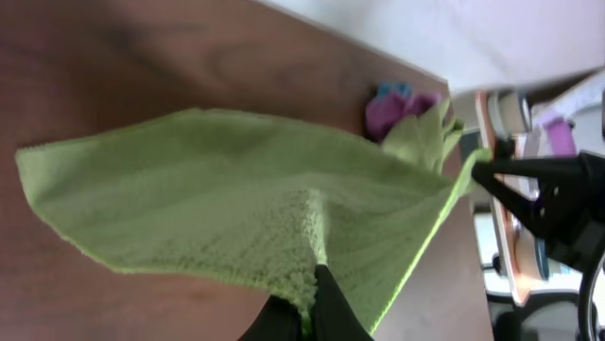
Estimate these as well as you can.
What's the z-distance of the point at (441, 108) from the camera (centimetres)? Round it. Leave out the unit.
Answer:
52
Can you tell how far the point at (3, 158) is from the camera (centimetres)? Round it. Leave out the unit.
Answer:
21
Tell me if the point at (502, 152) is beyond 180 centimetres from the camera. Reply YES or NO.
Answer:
NO
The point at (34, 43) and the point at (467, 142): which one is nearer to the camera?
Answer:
point at (34, 43)
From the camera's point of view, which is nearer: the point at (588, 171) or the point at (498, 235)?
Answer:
point at (588, 171)
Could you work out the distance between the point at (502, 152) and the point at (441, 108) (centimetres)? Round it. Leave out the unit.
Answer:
92
